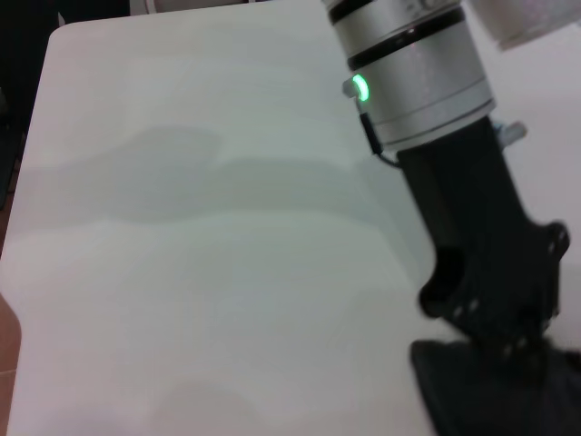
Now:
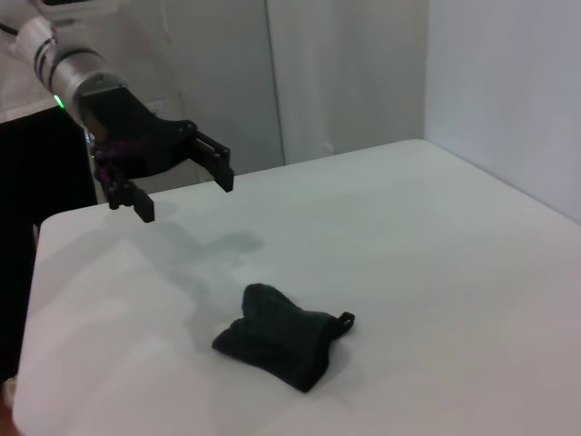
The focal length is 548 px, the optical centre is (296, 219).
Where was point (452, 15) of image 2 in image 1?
out of view
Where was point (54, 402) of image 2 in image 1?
[42, 270]
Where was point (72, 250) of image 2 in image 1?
[79, 76]
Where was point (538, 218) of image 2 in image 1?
out of view
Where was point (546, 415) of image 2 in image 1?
out of view
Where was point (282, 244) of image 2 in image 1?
[322, 107]
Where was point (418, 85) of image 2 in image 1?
out of view
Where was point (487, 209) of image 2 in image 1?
out of view
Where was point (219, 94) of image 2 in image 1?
out of view
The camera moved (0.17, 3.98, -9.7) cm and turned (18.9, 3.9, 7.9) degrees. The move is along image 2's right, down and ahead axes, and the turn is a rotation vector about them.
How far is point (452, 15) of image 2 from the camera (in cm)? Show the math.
Match in image 1: out of view, so can't triangulate
Estimated depth ≈ 75.1 cm
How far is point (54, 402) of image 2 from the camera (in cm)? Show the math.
Match in image 1: (42, 270)
Lens distortion: small
With the camera's turn undone = (42, 270) rotated by (-18.9, -3.9, -7.9) degrees = (-11, 515)
Parallax in y = 515 - 402 = 113 px
Pixels from centre = 515 - 219 = 296 px
Depth = (focal length × move down - pixels from centre × move ahead) / parallax = (548 × 3.98 - 296 × (-9.7)) / 113 = (2181.04 - (-2871.2)) / 113 = 5052.24 / 113 = 44.7 cm
